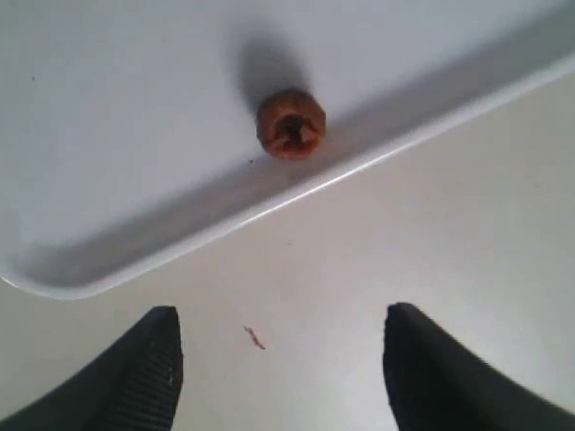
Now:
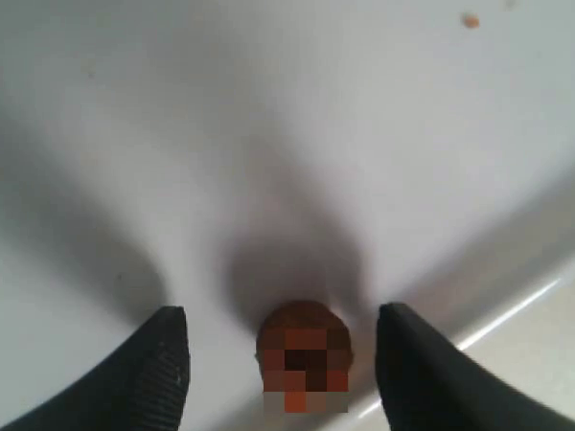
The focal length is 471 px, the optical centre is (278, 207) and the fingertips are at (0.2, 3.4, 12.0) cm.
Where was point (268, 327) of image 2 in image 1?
[264, 107]
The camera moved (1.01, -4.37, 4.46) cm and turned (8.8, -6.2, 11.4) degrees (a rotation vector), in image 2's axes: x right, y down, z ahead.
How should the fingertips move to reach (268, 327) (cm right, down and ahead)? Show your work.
Same point in image 1: (264, 107)
Lens distortion: small
With the camera's turn undone = (264, 107) rotated by (-8.8, 6.2, -11.4) degrees = (303, 180)
Disparity in y = 180 - 327 = -147 px
Pixels from centre = 180 - 207 = -27 px
Depth = (focal length × move down - pixels from centre × move ahead) / disparity = (471 × (-4.37) - (-27) × 4.46) / (-147) = (-2058.27 - (-120.42)) / (-147) = -1937.85 / (-147) = 13.2 cm
Right of the camera = (x - centre x) × depth / focal length = (268 - 278) × 13.2 / 471 = -0.3 cm
Down from the camera = (y - centre y) × depth / focal length = (327 - 207) × 13.2 / 471 = 3.4 cm
From the fingertips = (right, down, depth) - fingertips = (-0.3, 3.4, 13.2) - (0.2, 3.4, 12.0) = (-0.5, 0.0, 1.2) cm
Between the fingers? maybe
